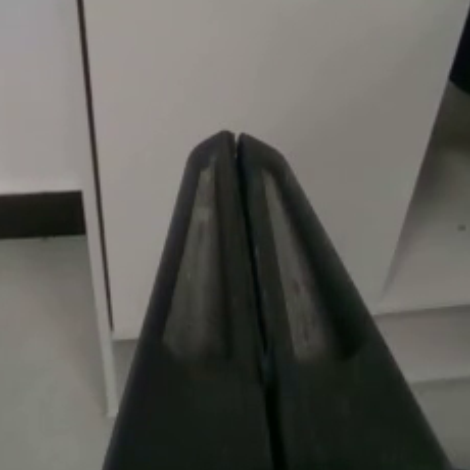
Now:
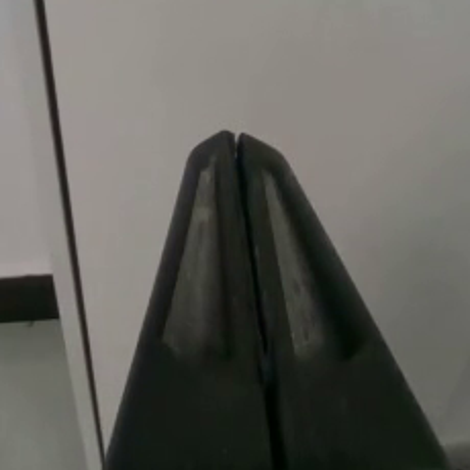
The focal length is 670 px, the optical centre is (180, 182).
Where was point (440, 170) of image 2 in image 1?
[365, 45]
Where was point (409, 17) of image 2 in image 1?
out of view
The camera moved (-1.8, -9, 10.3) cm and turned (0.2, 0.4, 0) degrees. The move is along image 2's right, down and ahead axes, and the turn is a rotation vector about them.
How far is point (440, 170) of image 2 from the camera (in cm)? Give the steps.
In image 1: (365, 45)
Lens distortion: small
With the camera's turn undone = (365, 45) rotated by (-0.2, -0.4, 0) degrees = (360, 48)
Shift in y = 48 - 170 = -122 px
Pixels from centre = 48 - 182 = -134 px
Depth = (focal length × move down - pixels from centre × move ahead) / shift = (670 × (-9) - (-134) × 10.3) / (-122) = (-6030 - (-1380.2)) / (-122) = -4649.8 / (-122) = 38.1 cm
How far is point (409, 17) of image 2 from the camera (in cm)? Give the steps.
In image 1: out of view, so can't triangulate
Depth by eye ≈ 31.4 cm
